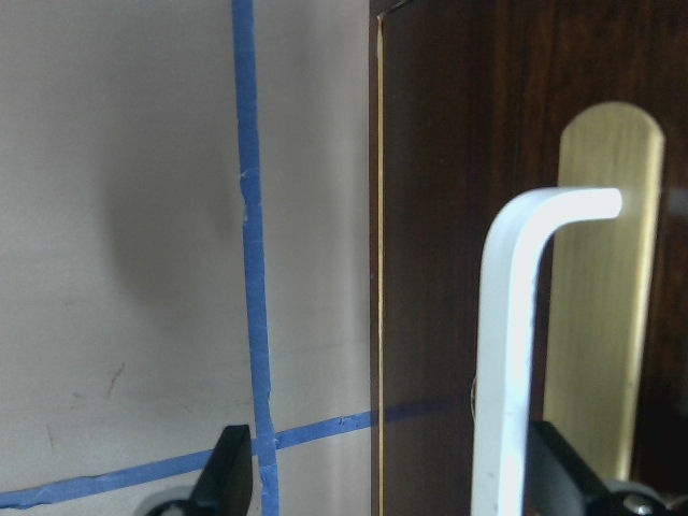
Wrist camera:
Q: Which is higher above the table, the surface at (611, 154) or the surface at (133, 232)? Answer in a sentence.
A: It's the surface at (611, 154).
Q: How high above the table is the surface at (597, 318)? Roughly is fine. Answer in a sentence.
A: It's 16 cm up.
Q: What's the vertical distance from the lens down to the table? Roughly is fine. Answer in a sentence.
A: It's 25 cm up.
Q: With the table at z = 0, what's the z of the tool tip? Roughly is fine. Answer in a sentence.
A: The tips are 12 cm up.
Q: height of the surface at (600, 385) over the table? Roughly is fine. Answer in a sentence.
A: Its height is 16 cm.
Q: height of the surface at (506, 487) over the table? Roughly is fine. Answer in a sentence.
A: Its height is 16 cm.
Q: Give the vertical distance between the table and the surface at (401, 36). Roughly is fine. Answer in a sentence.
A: Its height is 4 cm.
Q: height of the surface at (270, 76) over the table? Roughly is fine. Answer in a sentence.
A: Its height is 0 cm.
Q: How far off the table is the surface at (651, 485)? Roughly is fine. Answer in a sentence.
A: Its height is 18 cm.
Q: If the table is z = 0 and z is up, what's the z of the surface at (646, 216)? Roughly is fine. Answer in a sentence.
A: It's 17 cm up.
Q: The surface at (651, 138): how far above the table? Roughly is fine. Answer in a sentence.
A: It's 17 cm up.
